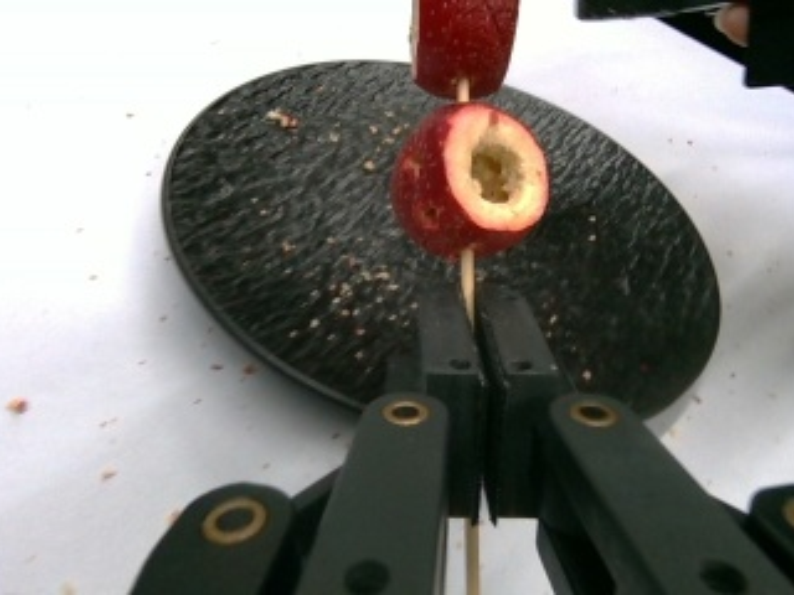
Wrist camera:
[request] On the image's horizontal axis, does the cored red fruit located at (467, 184) fall left or right of the black textured plate located at (303, 266)?
[reply] right
[request] When the black textured plate located at (303, 266) is the comparison point, does the cored red fruit located at (467, 184) sit farther from the camera or closer to it?
[reply] closer
[request] Suppose the fingers open to 0.04 meters. Is the cored red fruit located at (467, 184) narrow enough to slip between them? Write 1 for yes and 0 for no.
[reply] 1
